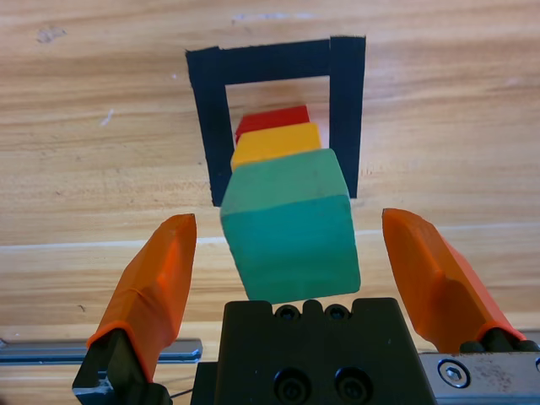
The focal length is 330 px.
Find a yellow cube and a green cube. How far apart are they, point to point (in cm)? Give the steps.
Yellow cube: at (263, 145), depth ≈ 15.1 cm
Green cube: at (288, 219), depth ≈ 10.4 cm
Offset across the image ≈ 3.3 cm
Depth offset = 15.1 - 10.4 = 4.7 cm
Total distance = sqrt(offset across the image^2 + depth offset^2) = sqrt(3.3^2 + 4.7^2) = 5.7 cm
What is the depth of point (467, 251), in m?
0.251
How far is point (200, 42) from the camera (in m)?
0.188
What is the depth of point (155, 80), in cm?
19.9
